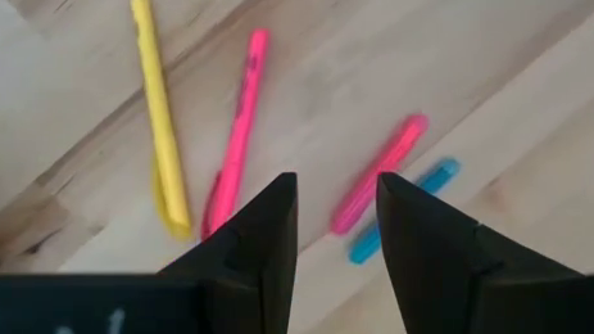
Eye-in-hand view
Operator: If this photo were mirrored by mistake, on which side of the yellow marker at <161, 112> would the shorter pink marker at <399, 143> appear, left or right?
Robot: left
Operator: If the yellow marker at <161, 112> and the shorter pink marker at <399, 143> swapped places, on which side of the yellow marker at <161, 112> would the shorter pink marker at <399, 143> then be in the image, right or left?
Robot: left
